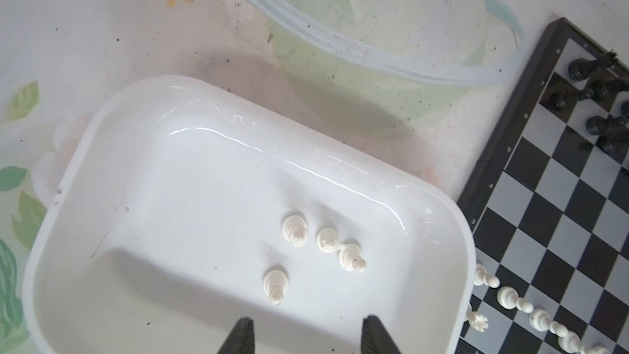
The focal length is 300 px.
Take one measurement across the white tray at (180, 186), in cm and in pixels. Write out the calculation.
True size ≈ 24.4 cm
Edges: (54, 198), (454, 351)
Size in the image = sqrt((454 - 54)^2 + (351 - 198)^2) = 428 px
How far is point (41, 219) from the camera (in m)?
0.217
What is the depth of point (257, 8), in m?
0.245
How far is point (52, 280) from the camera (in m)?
0.167
